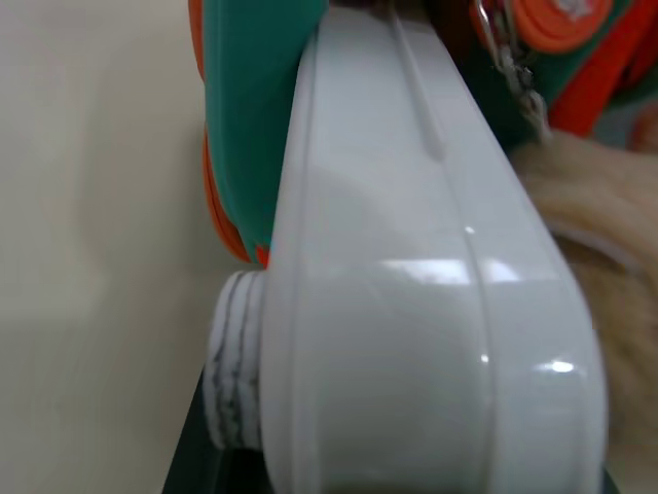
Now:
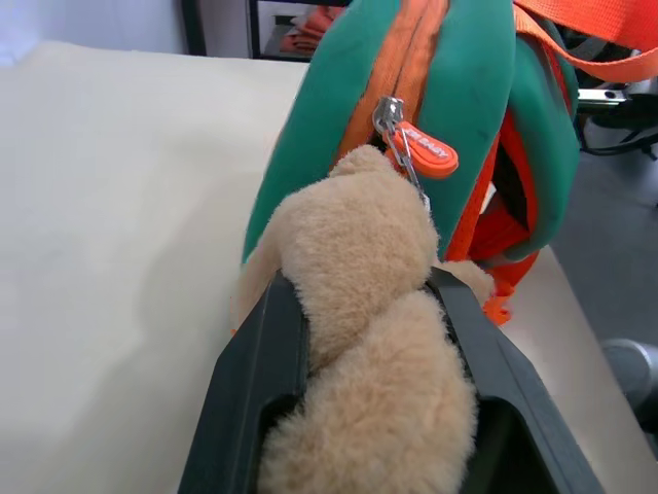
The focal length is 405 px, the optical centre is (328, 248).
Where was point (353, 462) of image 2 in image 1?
moved
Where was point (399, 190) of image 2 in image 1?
moved
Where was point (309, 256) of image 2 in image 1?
moved
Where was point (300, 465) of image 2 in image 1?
moved
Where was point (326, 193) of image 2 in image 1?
moved
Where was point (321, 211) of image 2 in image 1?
moved
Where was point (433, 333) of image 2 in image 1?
moved
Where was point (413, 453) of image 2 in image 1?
moved
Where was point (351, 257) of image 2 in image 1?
moved
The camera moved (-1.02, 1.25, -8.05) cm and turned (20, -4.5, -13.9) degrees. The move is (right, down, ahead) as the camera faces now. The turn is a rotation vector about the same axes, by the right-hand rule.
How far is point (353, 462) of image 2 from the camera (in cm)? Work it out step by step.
Match in image 1: it moved, so can't triangulate
Estimated depth ≈ 5.3 cm
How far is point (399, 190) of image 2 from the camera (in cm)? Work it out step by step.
Match in image 1: it moved, so can't triangulate
Estimated depth ≈ 8.1 cm
